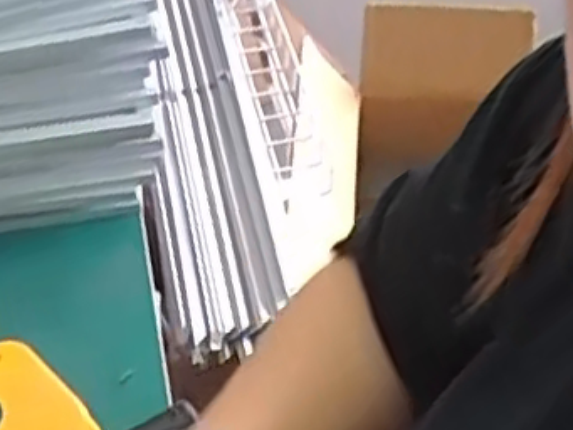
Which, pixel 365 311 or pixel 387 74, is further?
pixel 387 74

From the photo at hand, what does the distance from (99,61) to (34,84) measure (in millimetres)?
46

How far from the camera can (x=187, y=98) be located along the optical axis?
106.4 centimetres

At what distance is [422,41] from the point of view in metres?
1.40

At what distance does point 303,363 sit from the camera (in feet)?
1.55

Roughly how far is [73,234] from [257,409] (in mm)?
313

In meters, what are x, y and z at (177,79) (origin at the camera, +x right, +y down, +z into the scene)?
(-0.114, -0.142, 1.026)

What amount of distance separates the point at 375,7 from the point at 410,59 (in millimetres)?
110

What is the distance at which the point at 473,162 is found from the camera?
0.38 m

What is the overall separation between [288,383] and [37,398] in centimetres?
20.9

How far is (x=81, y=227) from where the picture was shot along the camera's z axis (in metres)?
0.72

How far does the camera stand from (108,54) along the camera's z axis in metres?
0.65

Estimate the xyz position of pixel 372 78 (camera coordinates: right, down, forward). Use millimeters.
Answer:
(118, -188, 1351)

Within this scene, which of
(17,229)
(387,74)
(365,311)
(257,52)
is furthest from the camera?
(387,74)

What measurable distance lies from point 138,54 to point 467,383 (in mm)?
379

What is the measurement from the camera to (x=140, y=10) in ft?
2.09

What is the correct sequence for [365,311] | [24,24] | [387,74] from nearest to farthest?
1. [365,311]
2. [24,24]
3. [387,74]

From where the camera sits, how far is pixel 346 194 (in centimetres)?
132.7

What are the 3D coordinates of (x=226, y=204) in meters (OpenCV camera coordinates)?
(-0.057, -0.010, 0.929)

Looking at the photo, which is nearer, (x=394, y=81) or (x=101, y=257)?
(x=101, y=257)

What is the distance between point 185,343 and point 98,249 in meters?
0.14

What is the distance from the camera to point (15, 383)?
0.61 m

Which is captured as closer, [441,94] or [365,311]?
[365,311]
